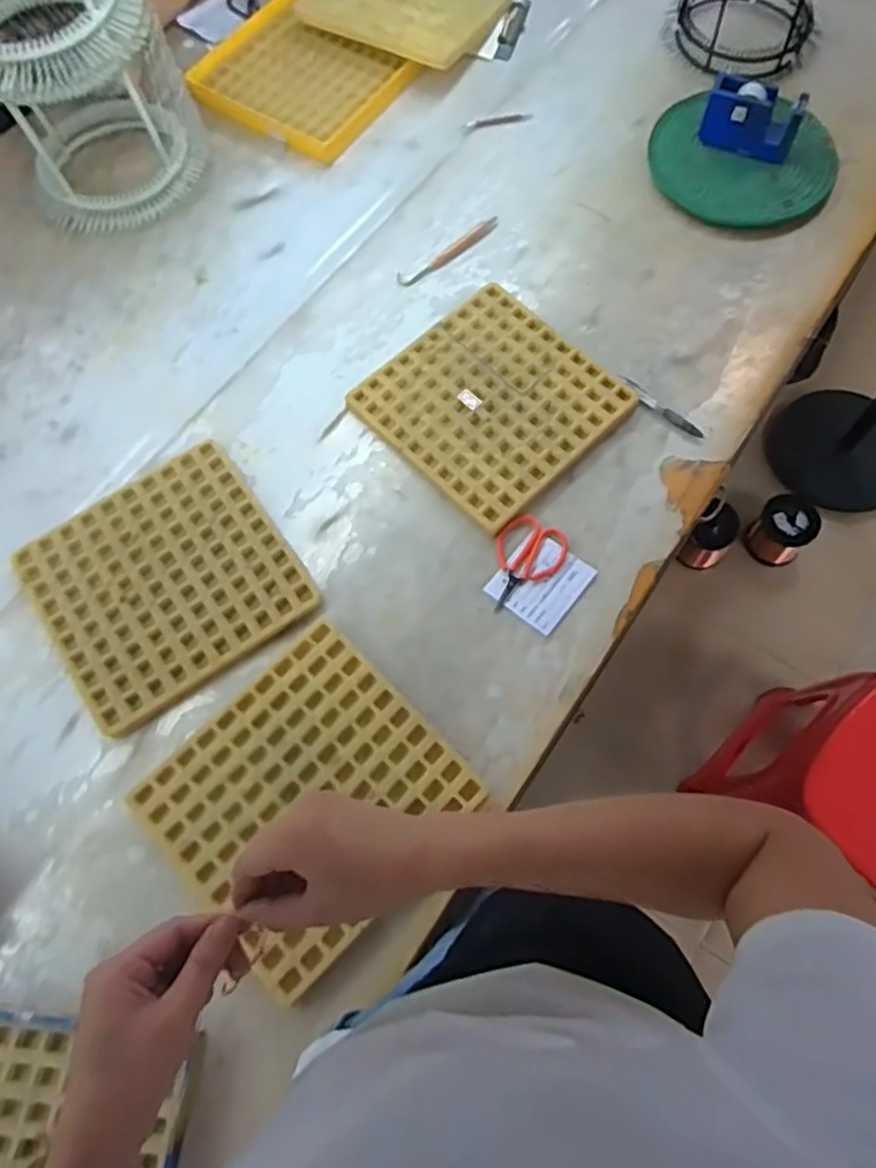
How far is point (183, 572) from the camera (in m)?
0.75
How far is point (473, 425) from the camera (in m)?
0.83
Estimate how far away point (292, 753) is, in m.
0.67
